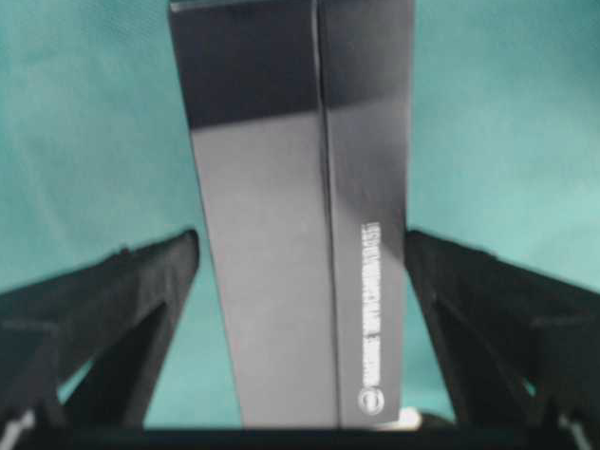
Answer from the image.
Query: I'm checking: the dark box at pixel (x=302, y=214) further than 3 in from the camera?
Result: yes
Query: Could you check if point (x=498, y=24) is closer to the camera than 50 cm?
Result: yes
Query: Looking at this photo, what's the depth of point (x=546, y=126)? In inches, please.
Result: Approximately 9.9 in.
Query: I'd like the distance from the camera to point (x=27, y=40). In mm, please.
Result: About 194 mm.
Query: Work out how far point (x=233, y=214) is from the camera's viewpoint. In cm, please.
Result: I'd estimate 14.9 cm.
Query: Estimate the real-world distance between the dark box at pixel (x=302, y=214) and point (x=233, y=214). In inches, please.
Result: Looks like 0.7 in.
